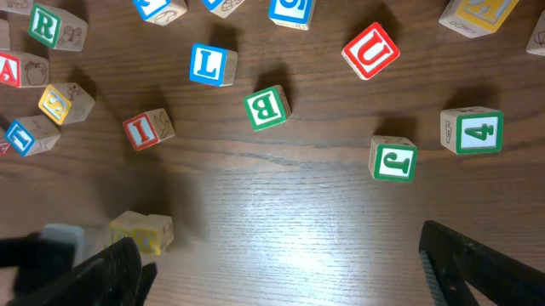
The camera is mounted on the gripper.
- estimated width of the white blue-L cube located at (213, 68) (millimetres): 38
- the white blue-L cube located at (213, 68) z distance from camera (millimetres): 226
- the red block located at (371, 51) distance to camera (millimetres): 199
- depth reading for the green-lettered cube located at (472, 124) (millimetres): 199
